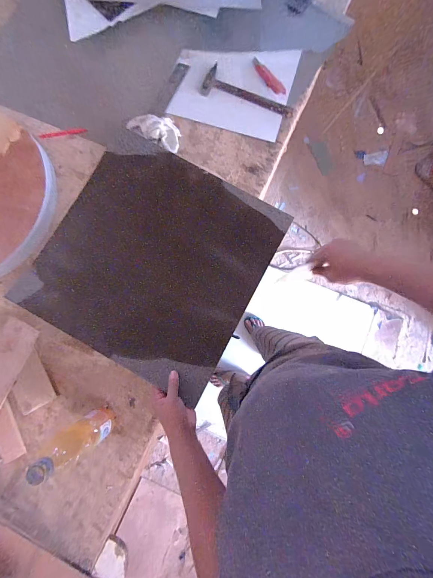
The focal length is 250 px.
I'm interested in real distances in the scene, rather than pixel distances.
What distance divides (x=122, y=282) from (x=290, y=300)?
1.135 metres

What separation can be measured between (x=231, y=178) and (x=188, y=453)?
2.220 ft

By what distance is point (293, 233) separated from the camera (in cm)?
152.9

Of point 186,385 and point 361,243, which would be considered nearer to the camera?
point 186,385

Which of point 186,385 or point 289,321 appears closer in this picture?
point 186,385

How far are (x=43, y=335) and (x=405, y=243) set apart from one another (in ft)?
5.568

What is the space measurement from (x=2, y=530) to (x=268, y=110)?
125.9cm

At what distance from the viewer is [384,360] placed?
138.3 cm

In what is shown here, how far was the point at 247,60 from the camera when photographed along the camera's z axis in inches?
29.36

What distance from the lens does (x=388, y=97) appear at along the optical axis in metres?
1.375

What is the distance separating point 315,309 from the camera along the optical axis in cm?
146.0

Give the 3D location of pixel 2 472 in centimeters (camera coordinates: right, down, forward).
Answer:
(-50.5, 43.2, 59.0)

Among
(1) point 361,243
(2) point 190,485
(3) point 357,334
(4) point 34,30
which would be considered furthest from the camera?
(1) point 361,243

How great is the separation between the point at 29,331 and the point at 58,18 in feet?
3.122

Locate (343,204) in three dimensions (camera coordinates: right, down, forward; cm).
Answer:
(73.0, -48.4, 144.3)

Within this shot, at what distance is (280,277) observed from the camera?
150.6 centimetres

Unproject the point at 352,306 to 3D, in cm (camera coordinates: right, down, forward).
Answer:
(74.6, 9.3, 137.3)

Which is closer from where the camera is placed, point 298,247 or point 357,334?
point 357,334

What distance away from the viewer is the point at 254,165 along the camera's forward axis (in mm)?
709

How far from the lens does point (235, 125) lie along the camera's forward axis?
28.73 inches

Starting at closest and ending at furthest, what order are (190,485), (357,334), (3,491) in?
(190,485) < (3,491) < (357,334)

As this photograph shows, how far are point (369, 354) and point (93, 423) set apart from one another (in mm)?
1392

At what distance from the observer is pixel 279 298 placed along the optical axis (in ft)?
5.017
